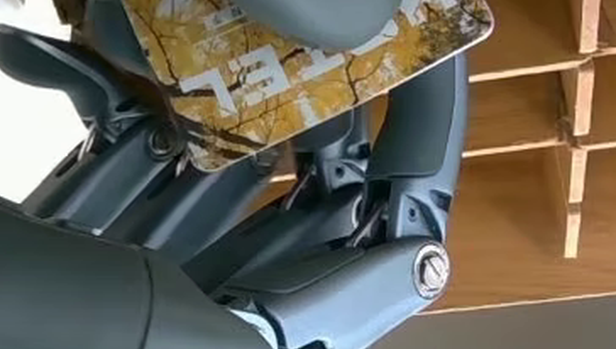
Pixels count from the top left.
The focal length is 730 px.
> Tell me how far it is between the spot at (527, 326) and the spot at (588, 319). [meters]
0.027 m
> distance from camera to the spot at (527, 326), in meters?
0.322 m
> Q: distance between the spot at (495, 139) and the spot at (496, 188), in meters?
0.053 m
> How far off is the spot at (495, 139) from whoever took this picture, in meters?
0.195 m
> Range to the spot at (588, 319), in meters?
0.316 m
> What depth would a depth sensor at the camera report for the spot at (496, 188), in meters?
0.245 m
